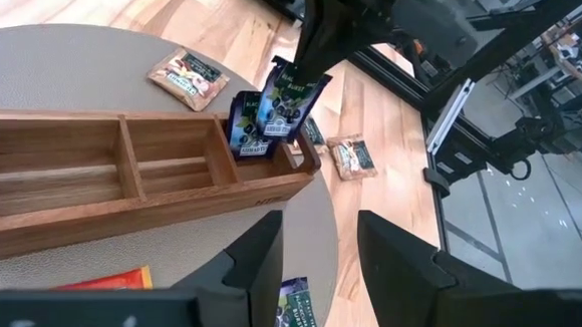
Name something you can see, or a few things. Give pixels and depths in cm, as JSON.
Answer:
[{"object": "dark blue tea sachet", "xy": [289, 95], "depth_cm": 27.3}]

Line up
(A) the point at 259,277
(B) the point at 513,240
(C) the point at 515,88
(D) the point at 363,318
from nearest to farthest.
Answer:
(A) the point at 259,277, (D) the point at 363,318, (B) the point at 513,240, (C) the point at 515,88

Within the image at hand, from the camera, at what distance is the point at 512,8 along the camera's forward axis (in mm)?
507

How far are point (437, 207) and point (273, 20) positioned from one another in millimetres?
399

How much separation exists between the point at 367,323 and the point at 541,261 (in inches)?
116.96

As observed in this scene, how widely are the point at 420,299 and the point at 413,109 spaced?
0.648m

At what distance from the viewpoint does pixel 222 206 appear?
0.276m

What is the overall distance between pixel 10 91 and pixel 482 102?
4.261 meters

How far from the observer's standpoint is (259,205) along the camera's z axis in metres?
0.320

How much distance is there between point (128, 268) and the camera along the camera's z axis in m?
0.233

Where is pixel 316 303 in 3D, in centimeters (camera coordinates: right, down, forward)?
(2.4, 13.1, 30.1)

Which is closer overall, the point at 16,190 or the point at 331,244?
the point at 16,190

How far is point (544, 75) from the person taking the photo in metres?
4.293

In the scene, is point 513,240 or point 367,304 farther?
point 513,240

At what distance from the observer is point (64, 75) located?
0.934 feet

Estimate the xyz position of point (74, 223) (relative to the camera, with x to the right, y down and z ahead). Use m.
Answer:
(-0.129, 0.036, 0.192)

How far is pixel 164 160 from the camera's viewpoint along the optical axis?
0.929 ft

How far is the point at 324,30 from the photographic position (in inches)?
9.29
